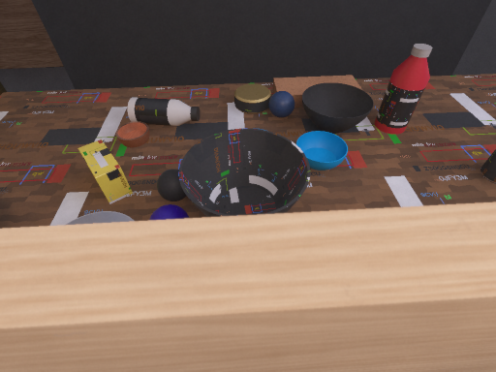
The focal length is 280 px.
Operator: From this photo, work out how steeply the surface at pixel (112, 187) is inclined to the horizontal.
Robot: Around 90°
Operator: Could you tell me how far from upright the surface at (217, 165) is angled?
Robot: Around 23°
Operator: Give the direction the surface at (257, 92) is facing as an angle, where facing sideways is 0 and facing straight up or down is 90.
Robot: Around 90°
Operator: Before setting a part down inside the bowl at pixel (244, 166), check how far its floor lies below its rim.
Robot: Around 9.0 cm
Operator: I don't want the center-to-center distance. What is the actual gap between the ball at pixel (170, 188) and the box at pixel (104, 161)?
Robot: Around 5.0 cm
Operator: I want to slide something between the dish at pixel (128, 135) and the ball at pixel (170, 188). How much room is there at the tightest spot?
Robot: Around 13.6 cm
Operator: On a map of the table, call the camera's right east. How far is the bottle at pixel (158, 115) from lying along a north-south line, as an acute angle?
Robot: Around 83°
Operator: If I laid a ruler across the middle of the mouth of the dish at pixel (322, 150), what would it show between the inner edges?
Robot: Around 8.7 cm
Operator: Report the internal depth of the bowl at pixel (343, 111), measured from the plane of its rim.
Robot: Around 6.3 cm
